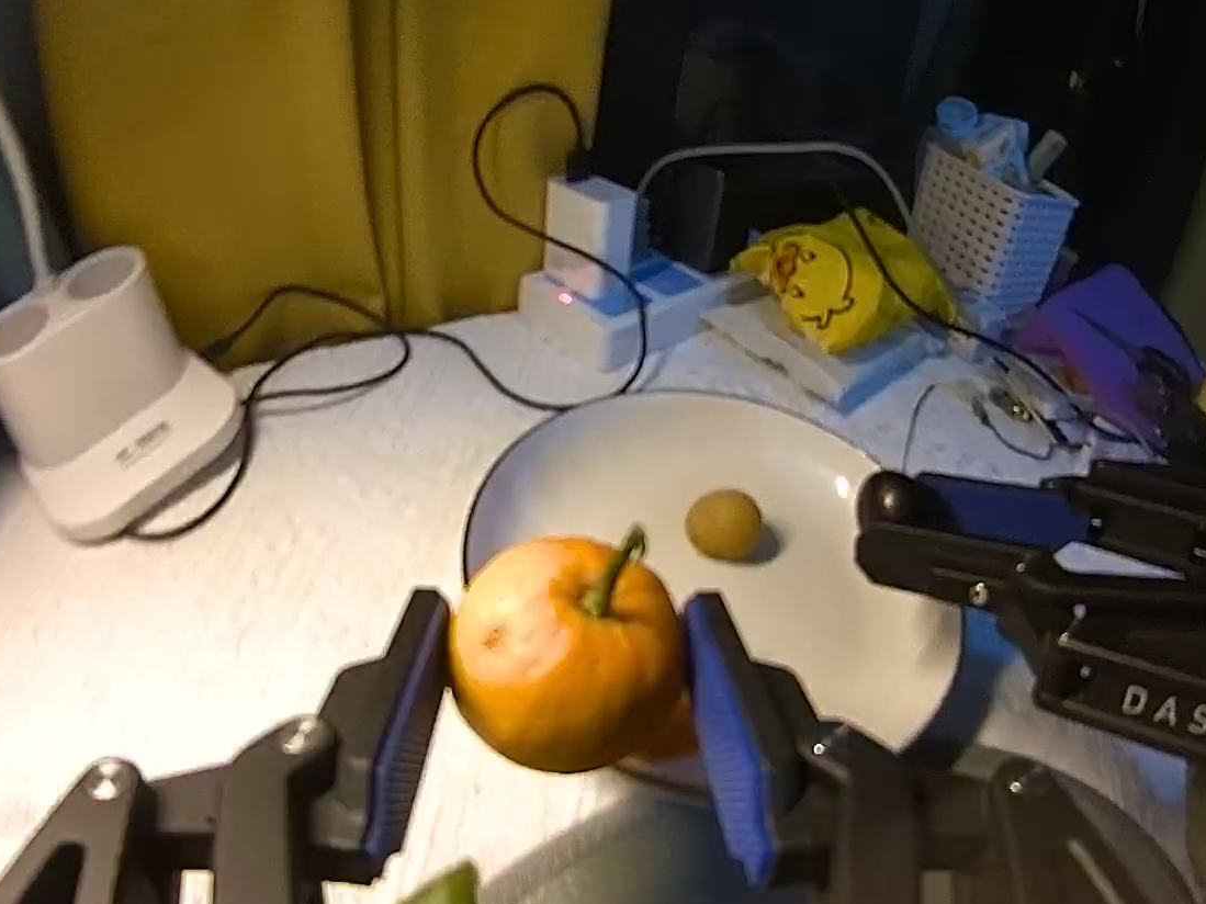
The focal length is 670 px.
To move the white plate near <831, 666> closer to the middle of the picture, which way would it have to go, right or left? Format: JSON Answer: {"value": "left"}
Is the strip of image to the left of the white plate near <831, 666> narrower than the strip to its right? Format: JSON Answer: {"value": "no"}
